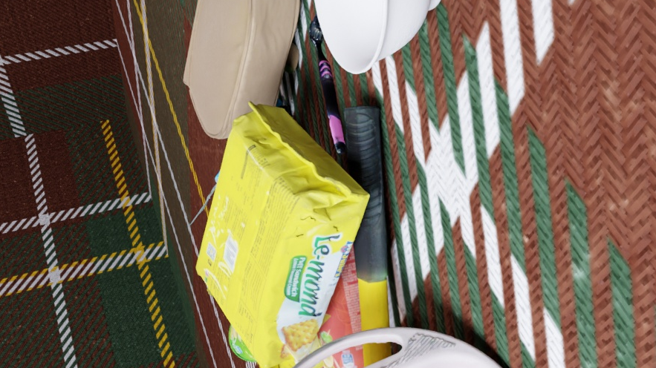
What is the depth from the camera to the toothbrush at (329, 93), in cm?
62.3
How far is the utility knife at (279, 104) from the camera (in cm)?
81.9
